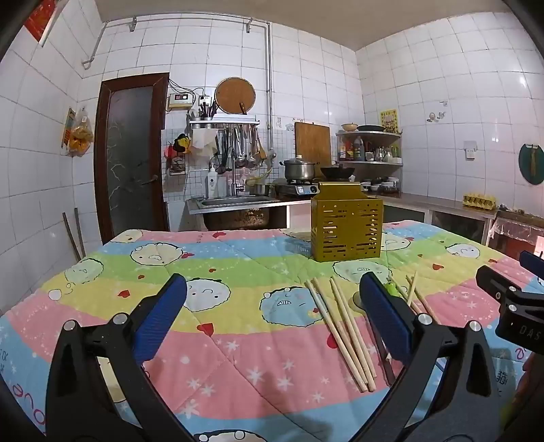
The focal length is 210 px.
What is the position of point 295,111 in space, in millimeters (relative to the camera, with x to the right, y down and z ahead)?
(235, -1037, 1886)

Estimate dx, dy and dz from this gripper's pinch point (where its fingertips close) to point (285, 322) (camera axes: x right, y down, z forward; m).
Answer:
(0.017, 0.098, 0.109)

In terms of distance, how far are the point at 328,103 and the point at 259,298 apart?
231.1 centimetres

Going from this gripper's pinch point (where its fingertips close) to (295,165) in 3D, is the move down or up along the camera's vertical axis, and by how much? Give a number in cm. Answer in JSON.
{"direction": "up", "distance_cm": 42.2}

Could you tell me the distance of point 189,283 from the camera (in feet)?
1.095

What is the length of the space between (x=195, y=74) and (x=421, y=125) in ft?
7.303

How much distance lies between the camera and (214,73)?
1.497 meters

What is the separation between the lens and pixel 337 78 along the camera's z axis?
2.031m

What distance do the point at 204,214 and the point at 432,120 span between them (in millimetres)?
2235

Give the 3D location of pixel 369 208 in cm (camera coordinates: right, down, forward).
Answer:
(20.5, -1.7, 40.7)

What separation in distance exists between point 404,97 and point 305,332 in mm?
2493

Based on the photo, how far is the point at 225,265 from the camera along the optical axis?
409 millimetres

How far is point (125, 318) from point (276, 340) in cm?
19.0

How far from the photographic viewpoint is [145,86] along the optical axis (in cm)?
128.2

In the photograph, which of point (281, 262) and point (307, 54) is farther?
point (307, 54)

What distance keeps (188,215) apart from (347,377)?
5.564ft

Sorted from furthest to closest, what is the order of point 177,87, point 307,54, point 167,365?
point 307,54 > point 177,87 > point 167,365

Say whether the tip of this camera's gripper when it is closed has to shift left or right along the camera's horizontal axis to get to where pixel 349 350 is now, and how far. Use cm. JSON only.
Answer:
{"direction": "right", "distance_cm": 8.3}

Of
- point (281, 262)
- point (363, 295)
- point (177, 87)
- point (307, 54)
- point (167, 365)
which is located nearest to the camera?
point (363, 295)

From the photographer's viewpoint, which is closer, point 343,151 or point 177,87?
point 177,87

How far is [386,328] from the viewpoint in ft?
0.234

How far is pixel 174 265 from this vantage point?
400mm

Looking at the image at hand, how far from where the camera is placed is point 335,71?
2.006 metres

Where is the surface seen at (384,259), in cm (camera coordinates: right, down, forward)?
(24.4, 9.4, 40.3)

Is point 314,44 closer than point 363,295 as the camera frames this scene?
No

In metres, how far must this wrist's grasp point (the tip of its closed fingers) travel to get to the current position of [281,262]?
0.298

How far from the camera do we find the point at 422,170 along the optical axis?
171.3cm
